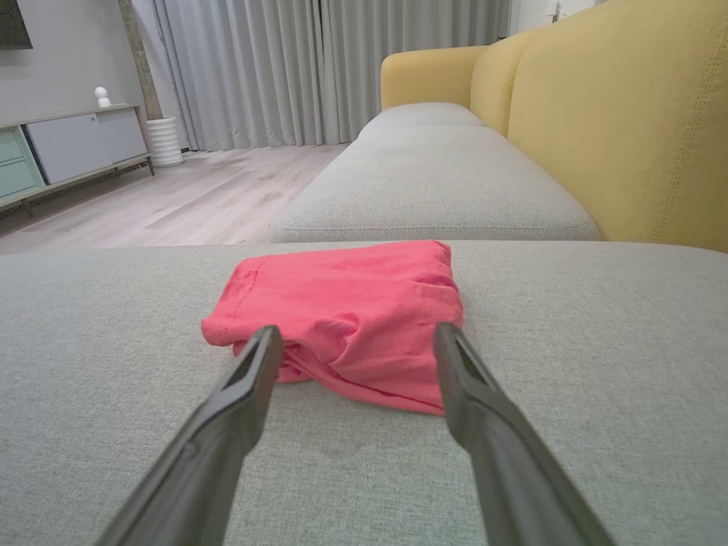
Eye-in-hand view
**Question:** Which lies at a shorter distance from the camera: the spot at (149, 170) or the spot at (520, 111)?
**Answer:** The spot at (520, 111).

**Question:** how far is the spot at (726, 354) from the spot at (19, 247) in real life
Give it in m.
**Answer:** About 2.28 m.

**Question:** Any idea how far the spot at (149, 170) is from the spot at (502, 194)? Give it in m.
**Answer:** About 3.15 m.

